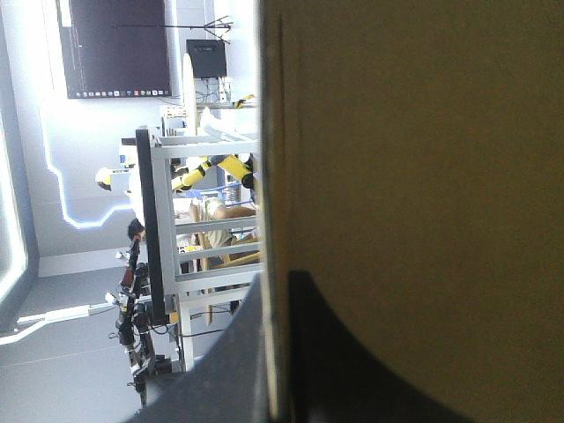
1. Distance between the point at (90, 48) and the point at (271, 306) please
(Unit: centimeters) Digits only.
601.0
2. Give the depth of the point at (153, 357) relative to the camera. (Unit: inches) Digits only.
97.7
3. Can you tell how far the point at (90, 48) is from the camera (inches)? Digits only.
211.3
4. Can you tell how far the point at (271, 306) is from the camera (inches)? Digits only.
3.7
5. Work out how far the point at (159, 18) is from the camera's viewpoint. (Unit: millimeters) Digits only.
5486
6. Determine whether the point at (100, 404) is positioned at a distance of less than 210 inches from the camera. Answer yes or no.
Yes.
